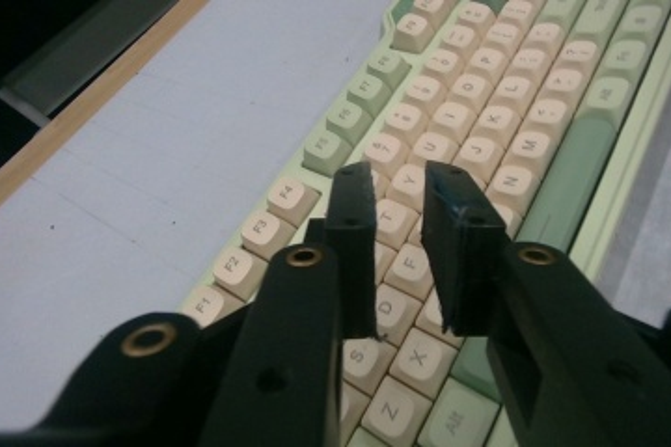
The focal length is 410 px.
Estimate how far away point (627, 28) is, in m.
0.18
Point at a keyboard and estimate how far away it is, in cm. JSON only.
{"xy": [509, 88], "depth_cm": 18.1}
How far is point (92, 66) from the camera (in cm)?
138.1
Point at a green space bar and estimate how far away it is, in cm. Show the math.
Position in the image: (558, 209)
Edge pixels: (548, 173), (592, 193)
Size in the image = √((592 - 548)² + (193 - 173)²) = 48 px
True size ≈ 1.7 cm
Depth = focal length · true size / size in the image = 410 · 1.7 / 48 = 14.5 cm
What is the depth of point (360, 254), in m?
0.08
